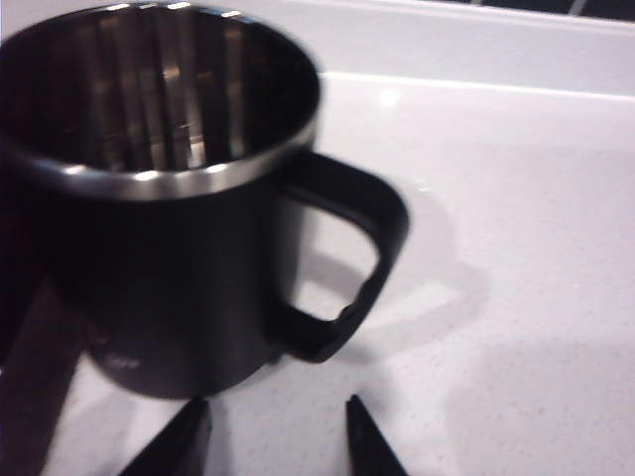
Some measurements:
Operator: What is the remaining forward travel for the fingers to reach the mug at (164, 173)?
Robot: 0.9 in
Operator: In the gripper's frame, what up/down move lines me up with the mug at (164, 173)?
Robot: 1.8 in up
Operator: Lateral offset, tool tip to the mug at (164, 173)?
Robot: 0.9 in to the left
